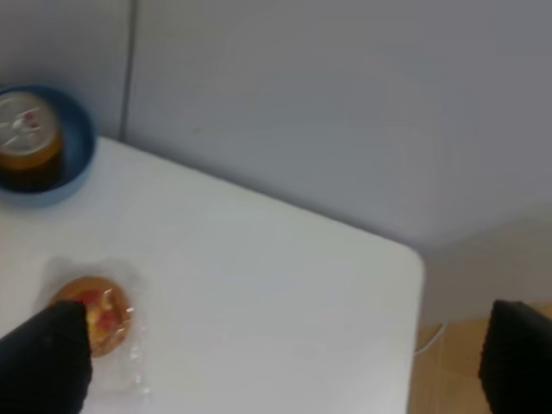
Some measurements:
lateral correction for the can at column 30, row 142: left
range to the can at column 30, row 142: 18.0 inches
